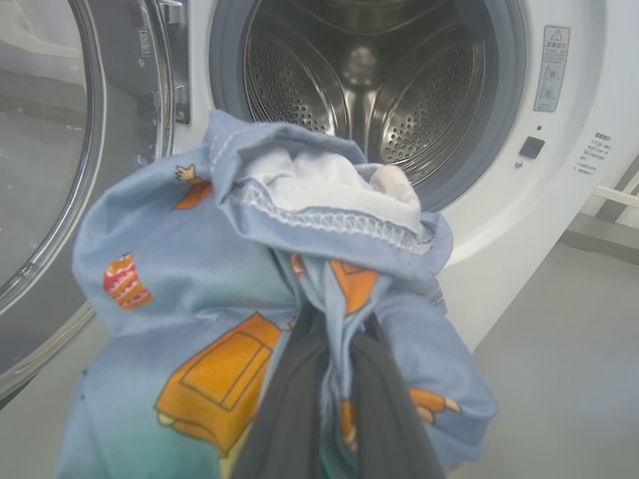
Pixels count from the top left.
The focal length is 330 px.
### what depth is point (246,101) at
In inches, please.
I'd say 15.6 inches.

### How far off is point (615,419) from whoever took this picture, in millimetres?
About 605 millimetres from the camera.

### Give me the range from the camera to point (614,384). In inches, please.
It's roughly 26.6 inches from the lens.

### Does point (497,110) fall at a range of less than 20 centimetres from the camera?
no

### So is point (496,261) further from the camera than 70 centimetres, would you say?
no

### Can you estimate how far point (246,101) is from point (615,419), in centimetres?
My estimate is 89.2 centimetres.

